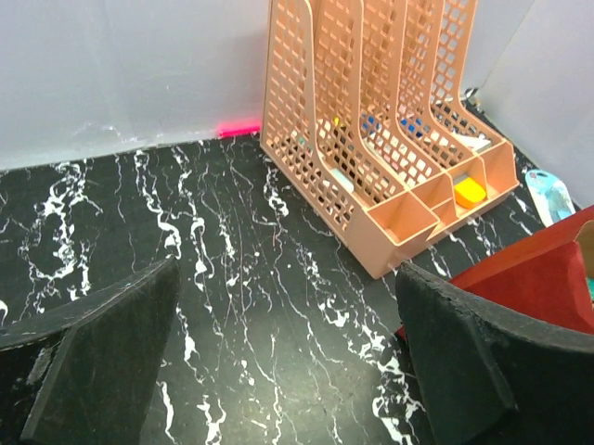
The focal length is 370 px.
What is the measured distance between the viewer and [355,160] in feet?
1.88

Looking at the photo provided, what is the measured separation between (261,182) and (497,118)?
0.61 metres

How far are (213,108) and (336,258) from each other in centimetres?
33.7

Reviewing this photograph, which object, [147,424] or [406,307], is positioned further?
[147,424]

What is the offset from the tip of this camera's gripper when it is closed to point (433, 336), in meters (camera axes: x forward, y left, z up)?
(-0.041, -0.045, -0.015)

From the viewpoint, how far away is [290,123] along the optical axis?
544mm

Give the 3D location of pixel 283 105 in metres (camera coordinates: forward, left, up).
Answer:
(0.538, 0.010, 0.177)

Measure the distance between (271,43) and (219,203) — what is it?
0.24 m

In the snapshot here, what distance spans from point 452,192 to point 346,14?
290mm

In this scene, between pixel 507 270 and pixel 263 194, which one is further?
pixel 263 194

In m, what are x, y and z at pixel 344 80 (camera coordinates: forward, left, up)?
(0.524, -0.079, 0.209)

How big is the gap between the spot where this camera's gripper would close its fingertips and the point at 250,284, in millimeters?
347

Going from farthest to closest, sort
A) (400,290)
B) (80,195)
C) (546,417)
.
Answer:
(80,195) > (400,290) > (546,417)

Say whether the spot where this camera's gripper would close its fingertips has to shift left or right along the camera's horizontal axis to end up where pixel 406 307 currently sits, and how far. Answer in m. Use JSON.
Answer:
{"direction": "right", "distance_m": 0.045}

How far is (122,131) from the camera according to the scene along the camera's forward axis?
1.967 ft

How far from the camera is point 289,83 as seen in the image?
504 mm

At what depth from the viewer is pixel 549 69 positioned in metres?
0.71

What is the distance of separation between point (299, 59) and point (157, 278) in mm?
411

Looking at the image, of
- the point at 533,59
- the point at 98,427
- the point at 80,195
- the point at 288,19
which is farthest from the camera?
the point at 533,59

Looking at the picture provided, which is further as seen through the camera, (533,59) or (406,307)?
(533,59)

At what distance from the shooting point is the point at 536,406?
0.06 metres

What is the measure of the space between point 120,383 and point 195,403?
0.33 metres

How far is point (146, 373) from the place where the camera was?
4.58 inches

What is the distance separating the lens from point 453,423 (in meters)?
0.10

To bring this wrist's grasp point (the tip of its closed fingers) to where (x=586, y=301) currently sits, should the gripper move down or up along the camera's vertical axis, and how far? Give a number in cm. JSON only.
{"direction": "down", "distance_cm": 3.2}

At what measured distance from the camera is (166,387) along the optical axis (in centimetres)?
39.9

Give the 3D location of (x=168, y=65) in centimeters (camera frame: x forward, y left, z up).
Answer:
(54.9, 18.5, 24.3)
